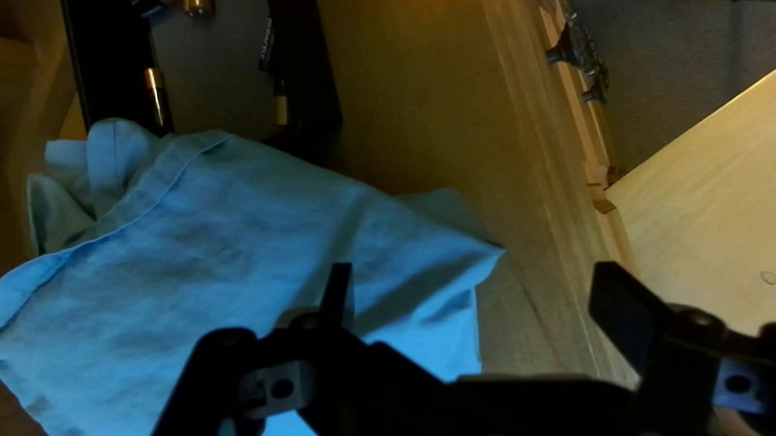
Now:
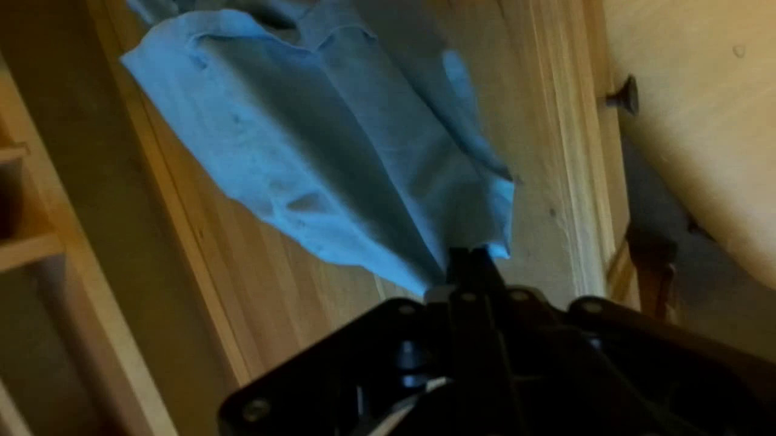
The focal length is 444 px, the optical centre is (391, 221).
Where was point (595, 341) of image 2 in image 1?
on the gripper
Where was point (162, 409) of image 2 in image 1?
out of view
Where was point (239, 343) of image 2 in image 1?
out of view
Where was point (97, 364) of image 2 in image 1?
out of view
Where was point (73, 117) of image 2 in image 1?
out of view
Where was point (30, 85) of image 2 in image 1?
out of view
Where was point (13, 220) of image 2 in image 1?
out of view
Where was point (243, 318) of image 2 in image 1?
out of view
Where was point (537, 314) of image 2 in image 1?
on the gripper
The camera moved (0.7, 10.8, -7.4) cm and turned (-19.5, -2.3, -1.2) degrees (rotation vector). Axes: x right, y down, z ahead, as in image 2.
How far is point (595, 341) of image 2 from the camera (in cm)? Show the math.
In image 1: it moves with the camera, so can't triangulate
Depth ~ 11.3 cm
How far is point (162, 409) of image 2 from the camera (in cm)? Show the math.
In image 1: out of view, so can't triangulate
Depth ~ 41.9 cm
